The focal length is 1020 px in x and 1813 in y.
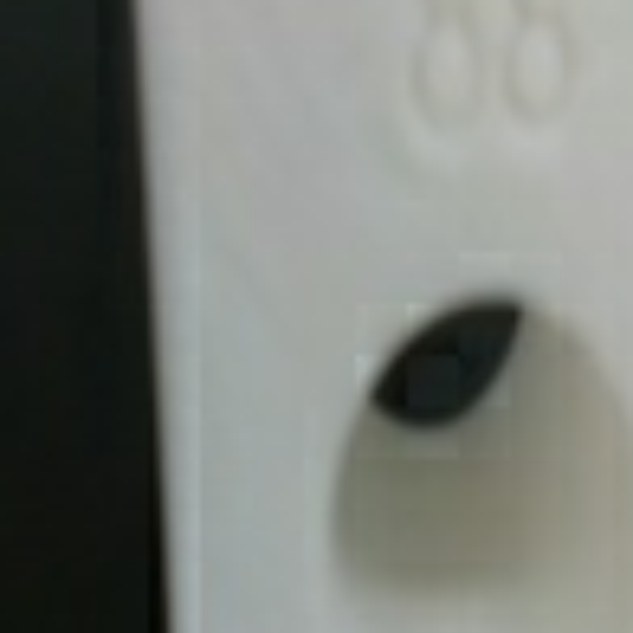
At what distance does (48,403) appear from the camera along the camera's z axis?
0.206m

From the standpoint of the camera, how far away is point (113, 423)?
208 mm

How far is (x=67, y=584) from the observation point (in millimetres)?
208

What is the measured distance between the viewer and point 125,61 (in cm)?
20.5

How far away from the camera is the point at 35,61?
20.2 centimetres

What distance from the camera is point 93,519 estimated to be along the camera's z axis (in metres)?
0.208

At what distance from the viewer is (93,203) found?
0.205 metres
